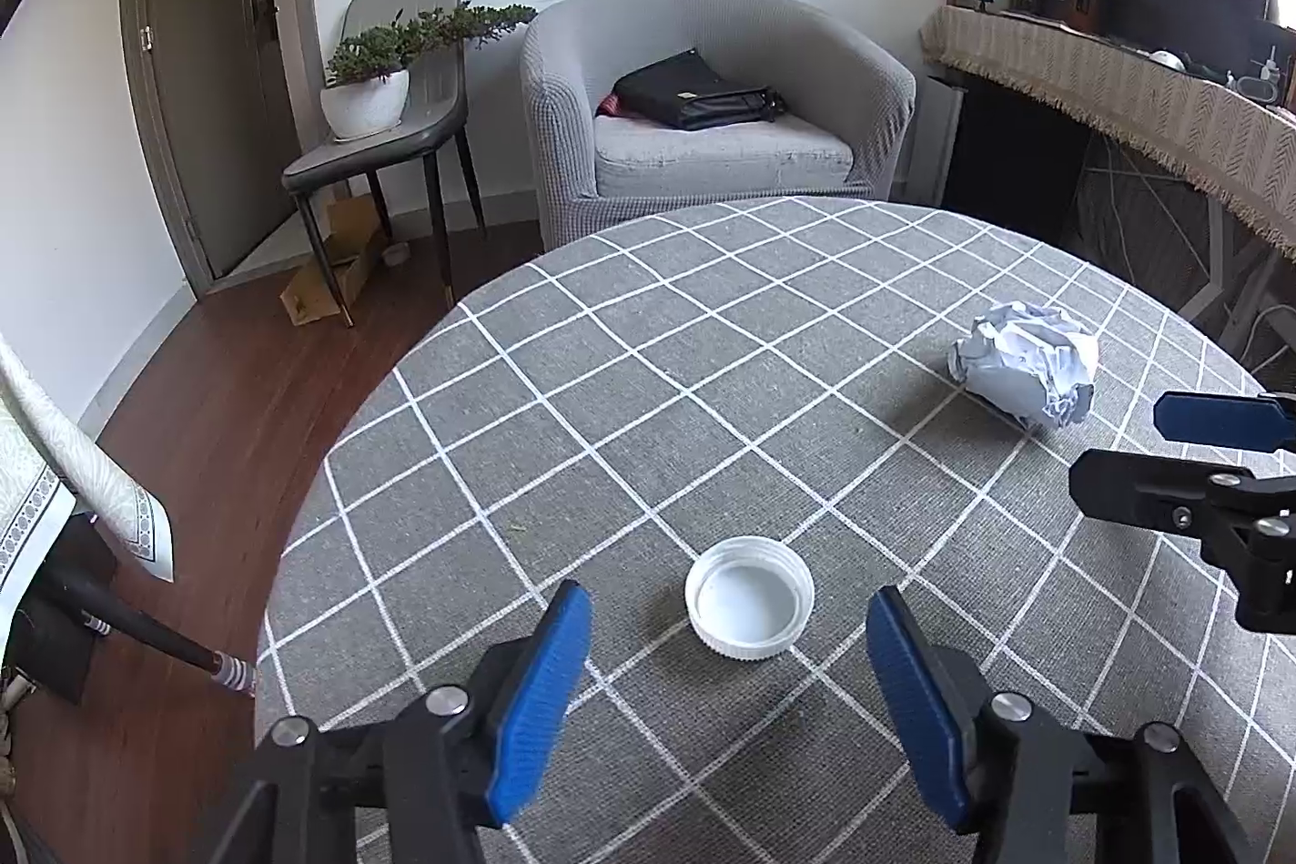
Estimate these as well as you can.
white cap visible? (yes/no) yes
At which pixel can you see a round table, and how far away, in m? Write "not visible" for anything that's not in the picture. (819, 803), 0.106 m
